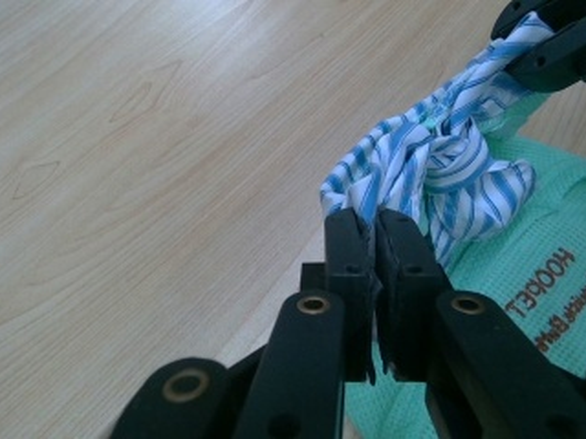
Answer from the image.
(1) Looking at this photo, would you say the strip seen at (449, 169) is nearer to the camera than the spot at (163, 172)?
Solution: Yes
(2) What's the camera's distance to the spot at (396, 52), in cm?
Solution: 25.4cm
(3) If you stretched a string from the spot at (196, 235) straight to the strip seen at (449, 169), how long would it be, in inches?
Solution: 5.8in
